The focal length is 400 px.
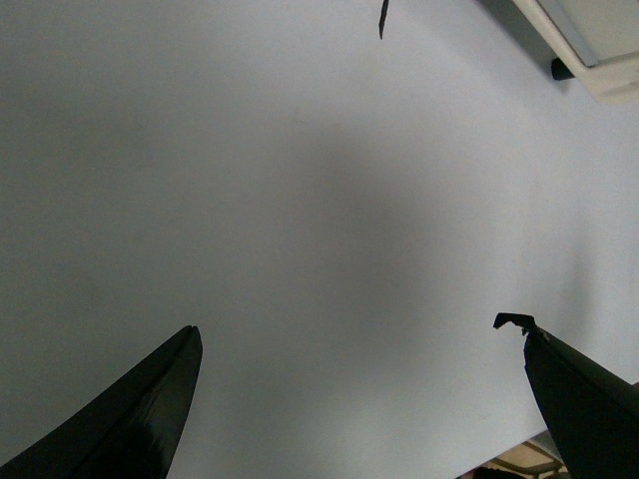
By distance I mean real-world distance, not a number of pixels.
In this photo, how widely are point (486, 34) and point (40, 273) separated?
0.865 feet

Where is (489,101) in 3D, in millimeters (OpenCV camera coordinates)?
(108, -91, 250)

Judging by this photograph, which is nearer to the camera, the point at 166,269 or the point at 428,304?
the point at 166,269

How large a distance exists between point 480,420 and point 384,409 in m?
0.103

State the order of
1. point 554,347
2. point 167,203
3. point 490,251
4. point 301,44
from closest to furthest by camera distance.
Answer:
1. point 554,347
2. point 167,203
3. point 301,44
4. point 490,251

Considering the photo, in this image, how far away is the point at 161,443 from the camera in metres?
0.081

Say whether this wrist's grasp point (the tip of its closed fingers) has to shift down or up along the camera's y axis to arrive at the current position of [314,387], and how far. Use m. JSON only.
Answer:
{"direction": "down", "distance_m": 0.036}

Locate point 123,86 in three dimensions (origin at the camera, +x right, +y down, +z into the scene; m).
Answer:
(-0.054, -0.044, 0.108)

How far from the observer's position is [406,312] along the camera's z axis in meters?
0.199

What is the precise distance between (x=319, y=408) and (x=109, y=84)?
13.6 centimetres

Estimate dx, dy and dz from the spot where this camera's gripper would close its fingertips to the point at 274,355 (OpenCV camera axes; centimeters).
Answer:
(-2.5, 1.9, 4.3)

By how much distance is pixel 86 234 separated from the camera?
104mm

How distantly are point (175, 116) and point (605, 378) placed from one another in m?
0.125

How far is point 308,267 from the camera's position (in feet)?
0.503

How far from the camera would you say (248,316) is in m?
0.136

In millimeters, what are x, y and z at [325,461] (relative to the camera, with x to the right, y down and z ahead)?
(3, 91, 167)

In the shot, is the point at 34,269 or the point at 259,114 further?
the point at 259,114

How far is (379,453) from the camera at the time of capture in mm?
191

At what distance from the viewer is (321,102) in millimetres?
155

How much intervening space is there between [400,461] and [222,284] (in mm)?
142

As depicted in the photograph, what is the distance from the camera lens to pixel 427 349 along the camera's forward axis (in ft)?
0.697

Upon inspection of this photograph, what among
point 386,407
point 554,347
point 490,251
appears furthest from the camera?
point 490,251

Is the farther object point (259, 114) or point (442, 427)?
point (442, 427)

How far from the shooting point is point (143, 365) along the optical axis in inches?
3.24

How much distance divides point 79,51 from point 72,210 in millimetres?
41

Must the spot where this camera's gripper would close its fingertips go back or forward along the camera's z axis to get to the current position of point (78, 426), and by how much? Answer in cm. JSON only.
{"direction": "back", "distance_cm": 3.5}

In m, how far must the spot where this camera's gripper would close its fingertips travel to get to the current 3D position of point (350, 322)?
0.071
